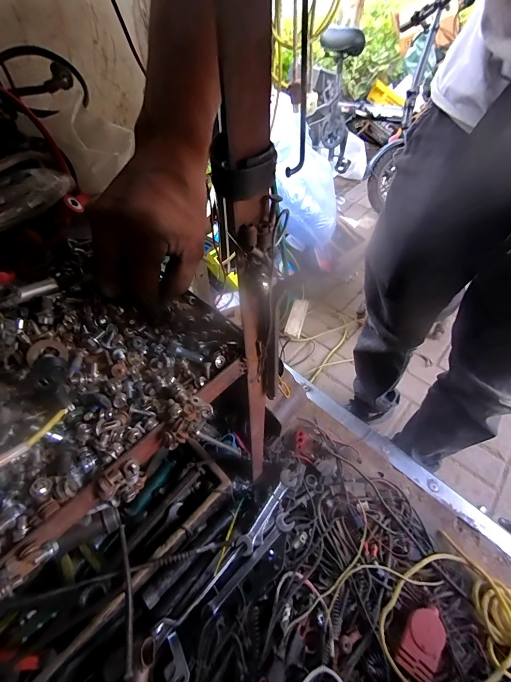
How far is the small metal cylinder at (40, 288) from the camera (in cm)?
23.1
